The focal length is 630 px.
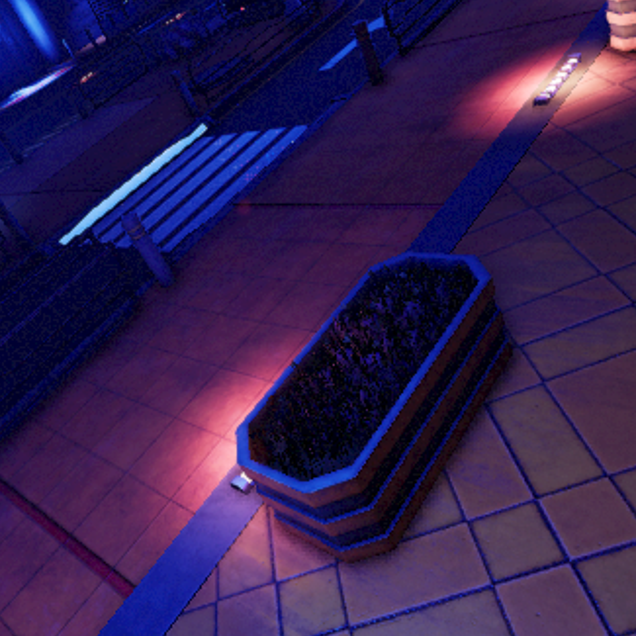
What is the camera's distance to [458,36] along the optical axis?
445 inches

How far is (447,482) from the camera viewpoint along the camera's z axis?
439 cm

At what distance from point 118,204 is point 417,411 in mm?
9689

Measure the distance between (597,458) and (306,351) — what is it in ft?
6.57

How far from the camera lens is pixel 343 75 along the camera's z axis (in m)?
12.8

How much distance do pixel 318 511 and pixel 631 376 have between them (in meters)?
2.37

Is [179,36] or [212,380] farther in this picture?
[179,36]

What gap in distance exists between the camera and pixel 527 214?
6440 millimetres

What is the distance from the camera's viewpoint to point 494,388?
16.0 feet

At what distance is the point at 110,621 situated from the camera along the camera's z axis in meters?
4.42

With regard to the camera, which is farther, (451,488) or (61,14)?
(61,14)

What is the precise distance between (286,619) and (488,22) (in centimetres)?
1058

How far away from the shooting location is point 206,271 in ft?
26.6

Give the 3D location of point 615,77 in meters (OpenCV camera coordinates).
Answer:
(3.51, -2.89, 7.93)

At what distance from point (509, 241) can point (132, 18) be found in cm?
3518

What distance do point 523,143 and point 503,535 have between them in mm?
4999

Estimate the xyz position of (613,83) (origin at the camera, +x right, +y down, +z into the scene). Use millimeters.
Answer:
(3444, -2788, 7841)

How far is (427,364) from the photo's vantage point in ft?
13.4

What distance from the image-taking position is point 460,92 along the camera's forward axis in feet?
30.7

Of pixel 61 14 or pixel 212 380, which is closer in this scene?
pixel 212 380

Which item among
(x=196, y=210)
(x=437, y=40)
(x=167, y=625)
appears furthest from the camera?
(x=437, y=40)

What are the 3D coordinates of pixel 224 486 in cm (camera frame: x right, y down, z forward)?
(-79, 137, 504)

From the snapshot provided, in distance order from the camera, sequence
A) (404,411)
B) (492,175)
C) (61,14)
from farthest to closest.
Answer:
1. (61,14)
2. (492,175)
3. (404,411)
